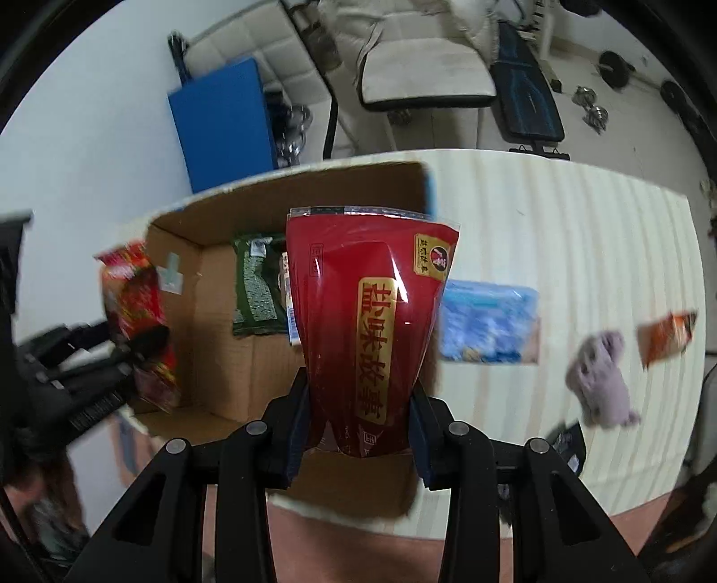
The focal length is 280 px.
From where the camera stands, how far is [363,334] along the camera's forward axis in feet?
0.299

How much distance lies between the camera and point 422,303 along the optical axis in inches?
3.55

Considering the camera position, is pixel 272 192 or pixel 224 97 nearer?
pixel 272 192

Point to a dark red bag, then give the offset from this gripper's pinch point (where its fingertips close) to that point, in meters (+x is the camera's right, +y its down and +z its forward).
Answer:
[372,323], offset (0.003, -0.029, -0.039)

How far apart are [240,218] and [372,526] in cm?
37.6

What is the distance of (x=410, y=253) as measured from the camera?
0.091m

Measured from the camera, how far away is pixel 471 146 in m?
0.924

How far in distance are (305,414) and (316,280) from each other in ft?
0.153

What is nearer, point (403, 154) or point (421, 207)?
point (421, 207)

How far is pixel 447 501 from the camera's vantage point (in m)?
0.226

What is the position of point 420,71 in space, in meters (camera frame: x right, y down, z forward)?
(0.179, -0.696, 0.603)

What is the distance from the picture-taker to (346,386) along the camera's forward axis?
94 mm

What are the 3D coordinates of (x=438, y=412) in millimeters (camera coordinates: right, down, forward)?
(26, 37, 84)

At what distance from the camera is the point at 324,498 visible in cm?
16.3

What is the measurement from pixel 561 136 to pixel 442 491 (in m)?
1.235

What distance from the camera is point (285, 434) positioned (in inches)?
2.84

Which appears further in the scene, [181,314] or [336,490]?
[181,314]

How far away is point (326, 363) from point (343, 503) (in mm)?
138
